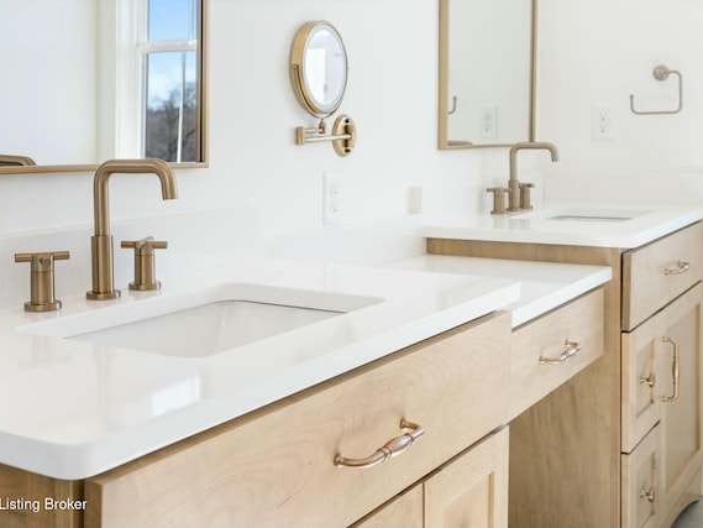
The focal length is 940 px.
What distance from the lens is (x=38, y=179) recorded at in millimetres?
1268

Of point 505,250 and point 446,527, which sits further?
point 505,250

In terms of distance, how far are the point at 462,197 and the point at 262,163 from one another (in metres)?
0.87

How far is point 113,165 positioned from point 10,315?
0.23 meters

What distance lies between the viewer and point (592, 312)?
1.92 meters

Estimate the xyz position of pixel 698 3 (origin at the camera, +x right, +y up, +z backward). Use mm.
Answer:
(1003, 753, -2727)

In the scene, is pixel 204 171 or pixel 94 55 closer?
pixel 94 55

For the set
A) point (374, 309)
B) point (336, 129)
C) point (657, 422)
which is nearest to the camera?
point (374, 309)

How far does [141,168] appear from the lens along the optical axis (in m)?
1.21

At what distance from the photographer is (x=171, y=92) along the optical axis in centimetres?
147

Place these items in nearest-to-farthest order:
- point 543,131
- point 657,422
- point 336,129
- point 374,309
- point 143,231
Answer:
point 374,309, point 143,231, point 336,129, point 657,422, point 543,131

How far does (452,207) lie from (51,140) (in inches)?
52.1

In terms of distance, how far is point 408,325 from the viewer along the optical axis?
1088 millimetres

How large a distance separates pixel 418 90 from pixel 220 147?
755mm

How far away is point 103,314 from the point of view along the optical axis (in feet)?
3.83

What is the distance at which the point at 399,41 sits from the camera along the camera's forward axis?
2.13 meters

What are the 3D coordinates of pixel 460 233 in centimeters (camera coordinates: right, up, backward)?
(25, 7, -219)

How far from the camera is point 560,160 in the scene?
299 centimetres

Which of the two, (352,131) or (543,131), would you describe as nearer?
(352,131)

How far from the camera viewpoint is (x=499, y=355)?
52.7 inches

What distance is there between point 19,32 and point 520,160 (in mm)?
1902

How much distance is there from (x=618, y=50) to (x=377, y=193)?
3.95 feet

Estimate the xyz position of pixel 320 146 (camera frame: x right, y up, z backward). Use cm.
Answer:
(-6, 23, -187)
